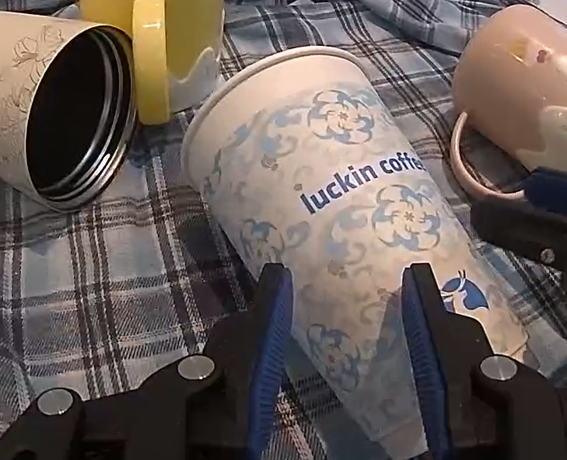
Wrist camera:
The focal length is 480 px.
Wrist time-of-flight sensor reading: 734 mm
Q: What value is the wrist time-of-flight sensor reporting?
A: The wrist time-of-flight sensor is reporting 734 mm.
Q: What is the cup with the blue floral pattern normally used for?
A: Holding coffee to drink
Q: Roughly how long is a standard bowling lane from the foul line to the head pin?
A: About 18 metres (60 feet)
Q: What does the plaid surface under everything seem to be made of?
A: It seems to be made of woven fabric.
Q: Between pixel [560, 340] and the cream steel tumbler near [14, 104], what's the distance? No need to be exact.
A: 25cm.
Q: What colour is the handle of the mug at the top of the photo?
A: Yellow
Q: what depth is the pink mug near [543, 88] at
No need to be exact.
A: 21cm.
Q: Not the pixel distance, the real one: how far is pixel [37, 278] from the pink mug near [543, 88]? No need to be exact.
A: 26cm.
